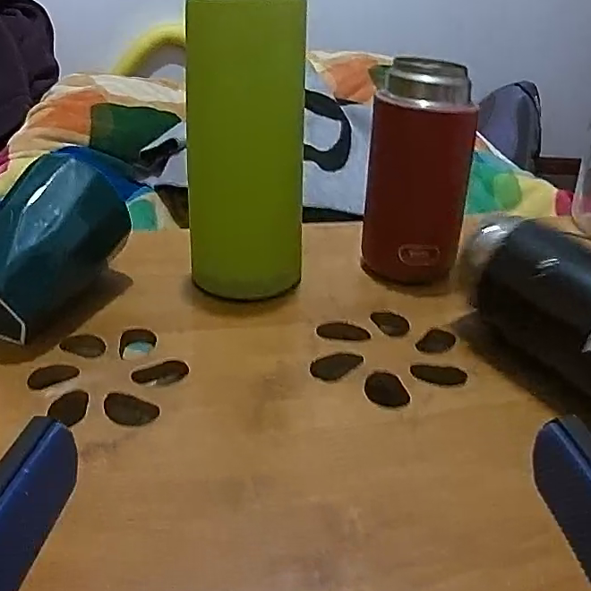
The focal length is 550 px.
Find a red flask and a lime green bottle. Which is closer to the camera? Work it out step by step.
Red flask: at (423, 116), depth ≈ 27.6 cm
Lime green bottle: at (244, 12), depth ≈ 23.1 cm
Compare the depths: 23.1 < 27.6
Closer to the camera: lime green bottle
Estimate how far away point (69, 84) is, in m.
0.86
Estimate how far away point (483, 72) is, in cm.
187.4
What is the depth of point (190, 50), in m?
0.25
